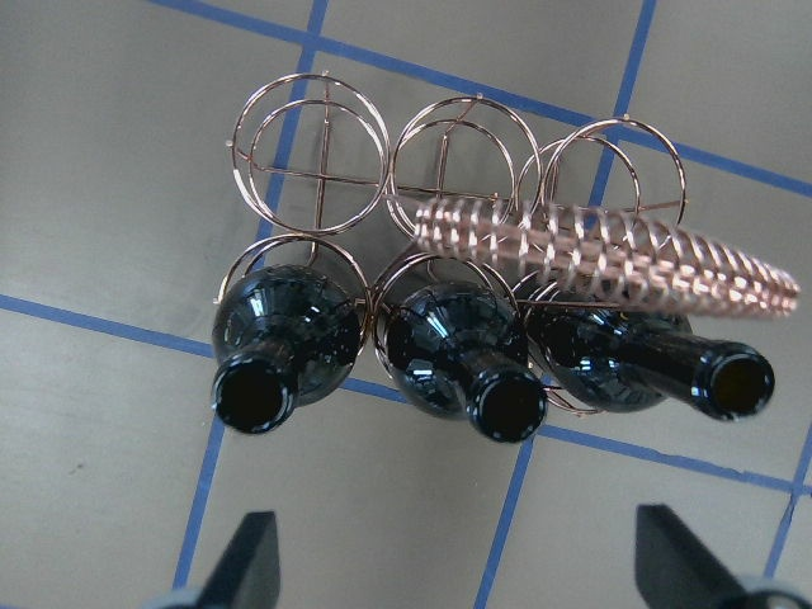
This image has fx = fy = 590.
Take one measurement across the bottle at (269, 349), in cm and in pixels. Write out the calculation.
True size ~ 6.9 cm
Edge pixels: (215, 349), (357, 349)
Size in pixels = 357 - 215 = 142 px
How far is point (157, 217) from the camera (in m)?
0.432
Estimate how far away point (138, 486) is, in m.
0.452
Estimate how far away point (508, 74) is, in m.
0.443
